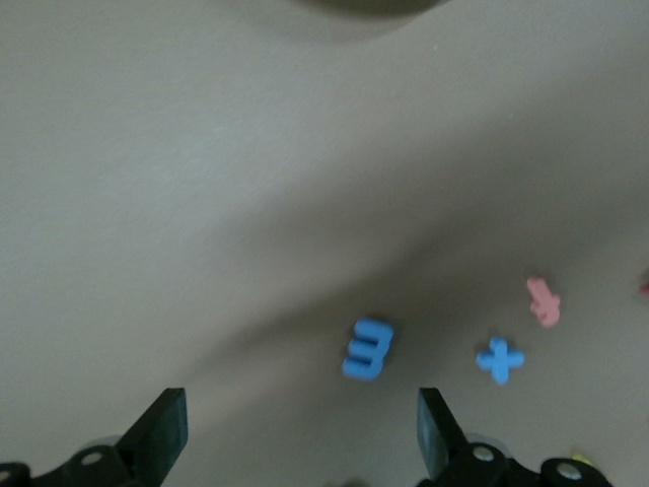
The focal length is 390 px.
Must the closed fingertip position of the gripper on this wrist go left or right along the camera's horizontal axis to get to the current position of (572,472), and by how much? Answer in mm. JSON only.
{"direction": "right", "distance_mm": 69}

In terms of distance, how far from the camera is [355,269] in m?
0.249

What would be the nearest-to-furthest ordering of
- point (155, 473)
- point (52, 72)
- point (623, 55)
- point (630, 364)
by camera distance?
point (155, 473), point (52, 72), point (623, 55), point (630, 364)

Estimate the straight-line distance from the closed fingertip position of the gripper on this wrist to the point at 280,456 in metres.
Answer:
0.132

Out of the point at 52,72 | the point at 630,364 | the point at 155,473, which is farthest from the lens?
the point at 630,364

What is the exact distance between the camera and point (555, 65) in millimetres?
236

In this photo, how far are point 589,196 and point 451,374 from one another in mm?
149

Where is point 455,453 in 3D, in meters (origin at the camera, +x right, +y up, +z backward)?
(0.036, -0.058, -0.110)

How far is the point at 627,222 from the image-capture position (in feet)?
0.852

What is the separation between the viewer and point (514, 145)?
0.799ft

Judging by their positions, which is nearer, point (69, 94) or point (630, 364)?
point (69, 94)

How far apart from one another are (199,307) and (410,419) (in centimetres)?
16.2

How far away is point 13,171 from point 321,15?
195 mm

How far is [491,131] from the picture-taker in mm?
241

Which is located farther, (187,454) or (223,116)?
(187,454)

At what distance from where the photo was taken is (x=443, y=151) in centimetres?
24.0

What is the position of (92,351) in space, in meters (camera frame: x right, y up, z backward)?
(-0.146, -0.064, -0.243)

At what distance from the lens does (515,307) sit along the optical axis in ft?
0.866

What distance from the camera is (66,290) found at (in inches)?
9.24

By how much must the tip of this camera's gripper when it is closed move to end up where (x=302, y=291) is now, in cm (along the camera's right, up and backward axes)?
(-0.5, 3.5, -8.4)

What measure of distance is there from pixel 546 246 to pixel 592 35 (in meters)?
0.130

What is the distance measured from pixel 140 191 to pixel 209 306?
80 mm

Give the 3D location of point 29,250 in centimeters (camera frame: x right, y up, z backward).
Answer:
(-17.5, -0.1, -22.9)

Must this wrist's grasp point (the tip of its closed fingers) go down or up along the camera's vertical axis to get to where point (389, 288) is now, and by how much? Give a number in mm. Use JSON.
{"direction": "up", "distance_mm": 36}

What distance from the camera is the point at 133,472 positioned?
109 mm

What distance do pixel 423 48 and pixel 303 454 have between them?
271 millimetres
